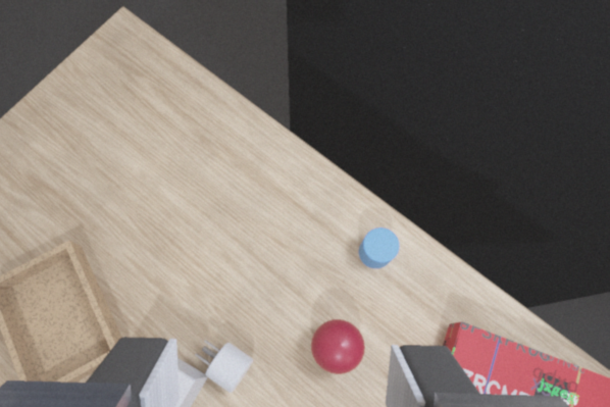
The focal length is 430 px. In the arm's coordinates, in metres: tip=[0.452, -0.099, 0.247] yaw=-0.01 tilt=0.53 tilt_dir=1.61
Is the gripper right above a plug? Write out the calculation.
Plug: pixel (226, 365)
Where the gripper would land: (292, 358)
Offset right in the picture ≈ -0.051 m
Offset up in the picture ≈ -0.007 m
Picture right, in the arm's axes = (cos(yaw), sin(yaw)) = (cos(-0.01), sin(-0.01)) = (1.000, -0.010)
Picture up, in the arm's axes = (-sin(yaw), cos(yaw)) = (0.010, 1.000)
Move = offset right * picture right + offset up * picture up = -0.051 * (1.000, -0.010) + (-0.007) * (0.010, 1.000) = (-0.051, -0.006) m
Goal = tip + move = (0.452, -0.099) + (-0.051, -0.006) = (0.401, -0.105) m
Length of the move = sqrt((-0.051)^2 + (-0.006)^2) = 0.051 m
Lined up (within 0.02 m)? 0.051 >= 0.02, so no
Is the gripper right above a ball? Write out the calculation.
Ball: pixel (338, 346)
Where the gripper would land: (292, 358)
Offset right in the picture ≈ 0.034 m
Offset up in the picture ≈ 0.010 m
Picture right, in the arm's axes = (cos(yaw), sin(yaw)) = (cos(-0.01), sin(-0.01)) = (1.000, -0.010)
Picture up, in the arm's axes = (-sin(yaw), cos(yaw)) = (0.010, 1.000)
Move = offset right * picture right + offset up * picture up = 0.034 * (1.000, -0.010) + 0.010 * (0.010, 1.000) = (0.034, 0.010) m
Goal = tip + move = (0.452, -0.099) + (0.034, 0.010) = (0.486, -0.089) m
Length of the move = sqrt(0.034^2 + 0.010^2) = 0.035 m
Lined up (within 0.02 m)? 0.035 >= 0.02, so no
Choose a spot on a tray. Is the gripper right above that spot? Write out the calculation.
Tray: pixel (53, 316)
Where the gripper would land: (292, 358)
Offset right in the picture ≈ -0.209 m
Offset up in the picture ≈ 0.031 m
Picture right, in the arm's axes = (cos(yaw), sin(yaw)) = (cos(-0.01), sin(-0.01)) = (1.000, -0.010)
Picture up, in the arm's axes = (-sin(yaw), cos(yaw)) = (0.010, 1.000)
Move = offset right * picture right + offset up * picture up = -0.209 * (1.000, -0.010) + 0.031 * (0.010, 1.000) = (-0.209, 0.033) m
Goal = tip + move = (0.452, -0.099) + (-0.209, 0.033) = (0.243, -0.066) m
Length of the move = sqrt((-0.209)^2 + 0.033^2) = 0.212 m
Lined up (within 0.02 m)? 0.212 >= 0.02, so no
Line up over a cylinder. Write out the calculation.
Cylinder: pixel (378, 248)
Where the gripper would land: (292, 358)
Offset right in the picture ≈ 0.069 m
Offset up in the picture ≈ 0.090 m
Picture right, in the arm's axes = (cos(yaw), sin(yaw)) = (cos(-0.01), sin(-0.01)) = (1.000, -0.010)
Picture up, in the arm's axes = (-sin(yaw), cos(yaw)) = (0.010, 1.000)
Move = offset right * picture right + offset up * picture up = 0.069 * (1.000, -0.010) + 0.090 * (0.010, 1.000) = (0.070, 0.089) m
Goal = tip + move = (0.452, -0.099) + (0.070, 0.089) = (0.522, -0.010) m
Length of the move = sqrt(0.070^2 + 0.089^2) = 0.113 m
Lined up to begin with (within 0.02 m)? 0.113 >= 0.02, so no
